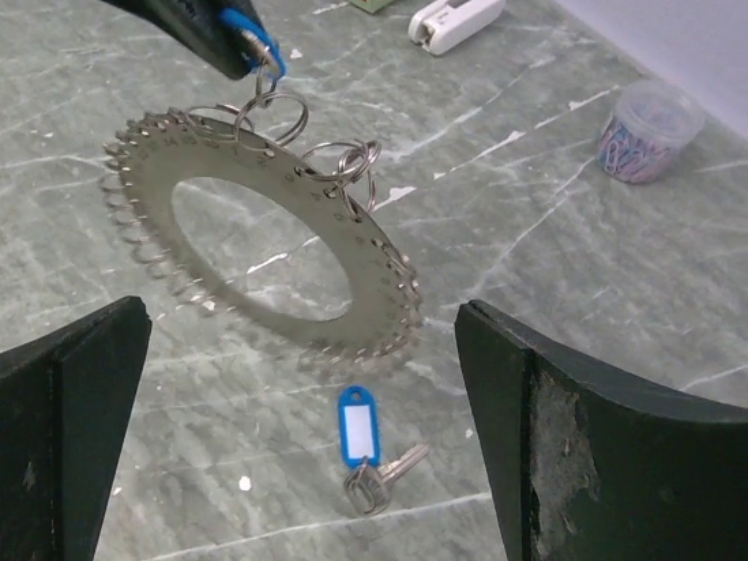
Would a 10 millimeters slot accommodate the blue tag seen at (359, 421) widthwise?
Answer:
No.
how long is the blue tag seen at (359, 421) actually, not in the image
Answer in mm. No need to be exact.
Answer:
43 millimeters.
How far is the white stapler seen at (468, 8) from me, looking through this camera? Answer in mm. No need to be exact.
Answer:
491 millimeters.
